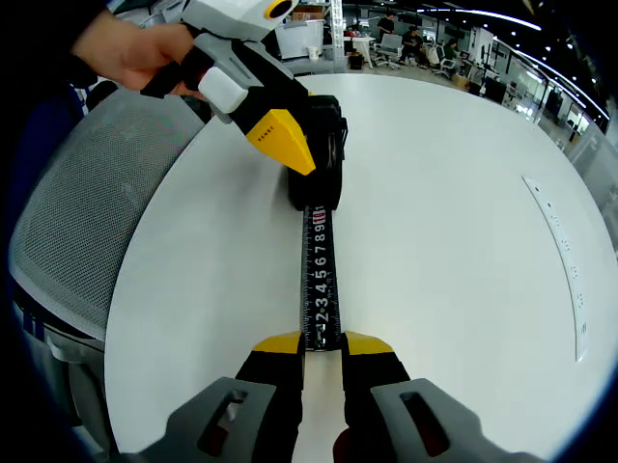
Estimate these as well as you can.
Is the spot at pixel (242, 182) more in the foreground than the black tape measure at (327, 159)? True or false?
False
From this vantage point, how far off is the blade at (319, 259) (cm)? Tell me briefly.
13.3 cm, roughly.
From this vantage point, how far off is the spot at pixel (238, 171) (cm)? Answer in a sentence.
I'd estimate 22.3 cm.
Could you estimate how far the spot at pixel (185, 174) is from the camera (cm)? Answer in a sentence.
It's about 24.0 cm away.
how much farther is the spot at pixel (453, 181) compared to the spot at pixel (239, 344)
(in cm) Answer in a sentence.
It's 6.2 cm farther away.
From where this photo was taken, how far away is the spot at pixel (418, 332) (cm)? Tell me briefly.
Maybe 11.6 cm.
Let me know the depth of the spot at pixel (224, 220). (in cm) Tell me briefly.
18.3 cm from the camera.
